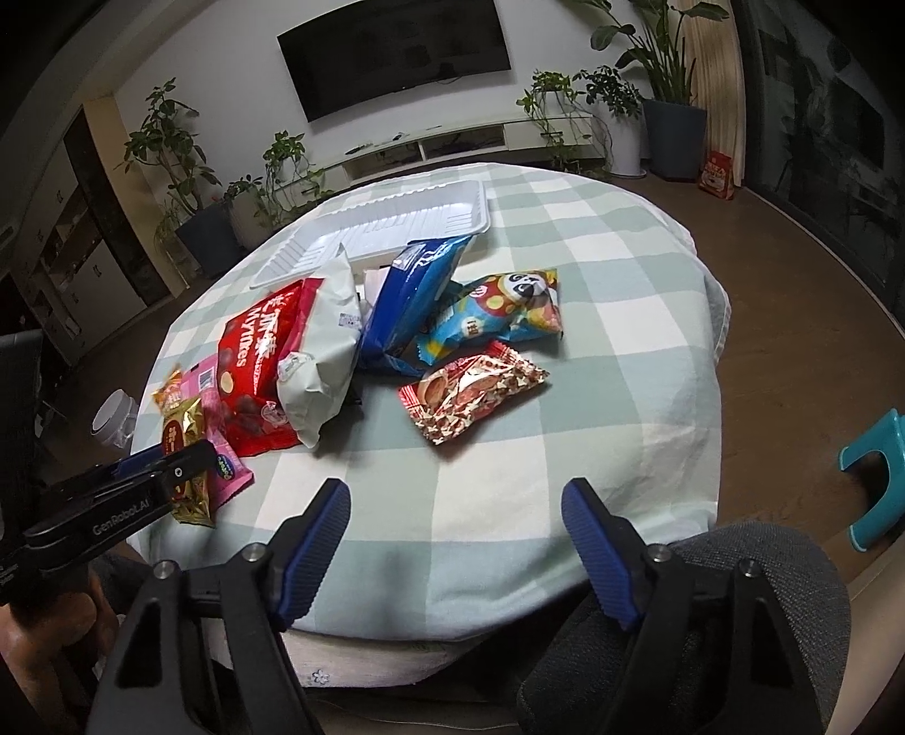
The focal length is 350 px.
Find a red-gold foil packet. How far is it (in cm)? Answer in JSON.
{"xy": [470, 389], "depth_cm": 18.5}
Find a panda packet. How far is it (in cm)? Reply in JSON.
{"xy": [498, 310], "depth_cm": 20.6}
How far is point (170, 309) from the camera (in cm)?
200.4
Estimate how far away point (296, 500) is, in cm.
17.8
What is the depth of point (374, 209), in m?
0.440
